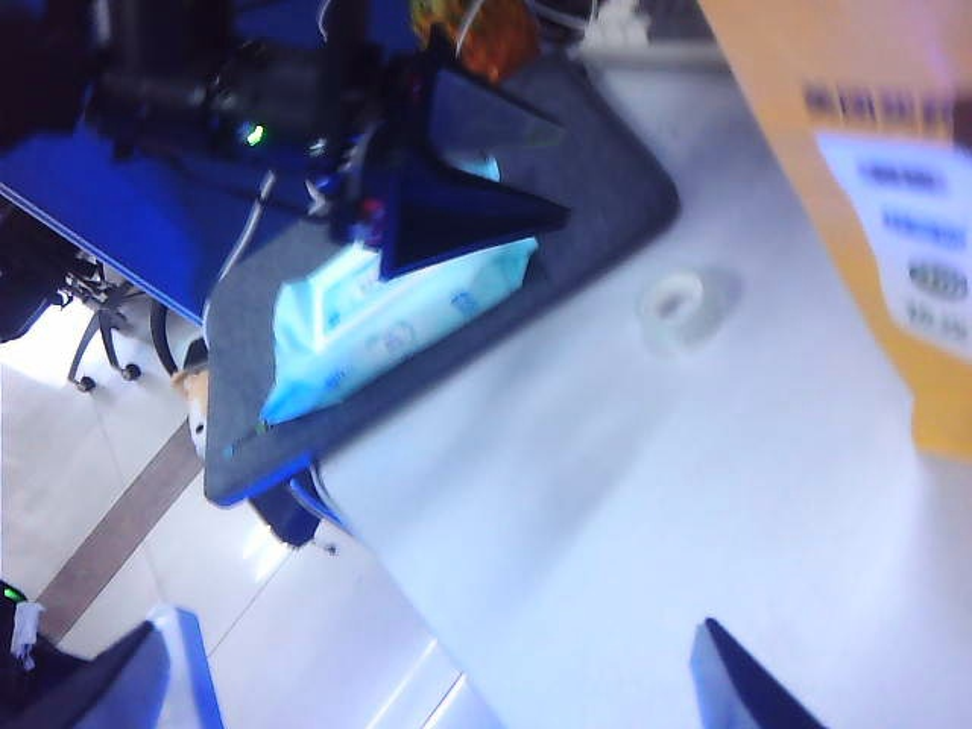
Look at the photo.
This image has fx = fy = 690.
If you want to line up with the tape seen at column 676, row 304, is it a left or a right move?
Right
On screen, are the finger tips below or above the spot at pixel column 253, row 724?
Above
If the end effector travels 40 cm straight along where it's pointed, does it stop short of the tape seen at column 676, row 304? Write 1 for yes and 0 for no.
0
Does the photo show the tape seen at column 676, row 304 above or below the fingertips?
Above
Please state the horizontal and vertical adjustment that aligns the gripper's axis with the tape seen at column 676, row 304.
11.0 cm right, 10.3 cm down
